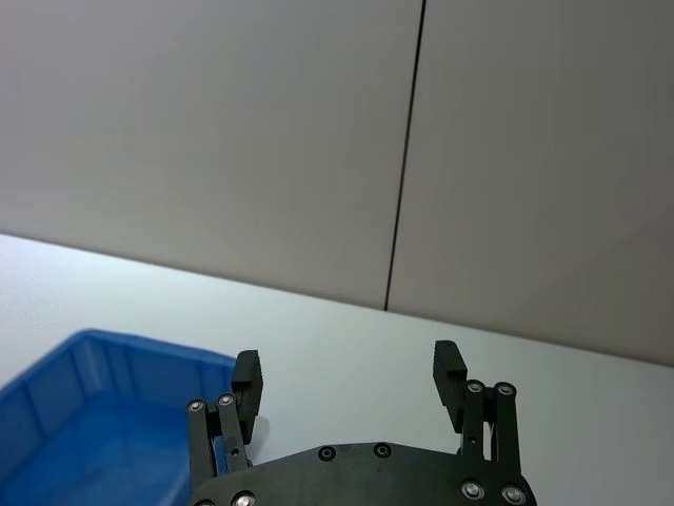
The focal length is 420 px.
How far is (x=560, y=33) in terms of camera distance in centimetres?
39.6

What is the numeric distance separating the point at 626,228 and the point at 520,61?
0.214m

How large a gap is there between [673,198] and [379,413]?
37.4cm

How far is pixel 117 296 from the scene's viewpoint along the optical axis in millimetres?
565

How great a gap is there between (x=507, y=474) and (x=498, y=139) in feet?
1.375

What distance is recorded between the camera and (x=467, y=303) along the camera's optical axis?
54.3cm

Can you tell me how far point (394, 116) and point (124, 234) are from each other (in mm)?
459

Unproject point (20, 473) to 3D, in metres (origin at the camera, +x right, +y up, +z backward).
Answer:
(-0.250, -0.175, -0.328)

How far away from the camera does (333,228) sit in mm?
552

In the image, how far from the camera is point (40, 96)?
1.933ft

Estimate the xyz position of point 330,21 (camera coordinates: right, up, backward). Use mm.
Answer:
(-5, 254, -451)

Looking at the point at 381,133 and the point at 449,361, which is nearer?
the point at 449,361

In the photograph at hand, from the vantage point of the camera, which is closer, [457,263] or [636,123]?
[636,123]

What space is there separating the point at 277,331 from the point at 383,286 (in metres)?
0.156

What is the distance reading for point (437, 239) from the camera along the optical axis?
0.518 metres

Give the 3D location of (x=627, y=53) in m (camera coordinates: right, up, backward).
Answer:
(0.275, 0.189, -0.387)

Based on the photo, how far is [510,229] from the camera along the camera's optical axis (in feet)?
1.598

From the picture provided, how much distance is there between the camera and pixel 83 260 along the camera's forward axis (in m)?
0.639

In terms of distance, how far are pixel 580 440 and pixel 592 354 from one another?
15.3cm

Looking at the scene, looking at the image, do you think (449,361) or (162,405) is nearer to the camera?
(449,361)

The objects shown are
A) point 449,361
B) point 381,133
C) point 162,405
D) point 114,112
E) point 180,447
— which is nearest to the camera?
point 449,361

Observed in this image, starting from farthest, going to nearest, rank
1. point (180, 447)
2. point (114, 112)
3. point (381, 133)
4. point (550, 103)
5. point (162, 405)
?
point (114, 112)
point (381, 133)
point (550, 103)
point (162, 405)
point (180, 447)

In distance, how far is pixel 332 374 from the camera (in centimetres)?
45.4
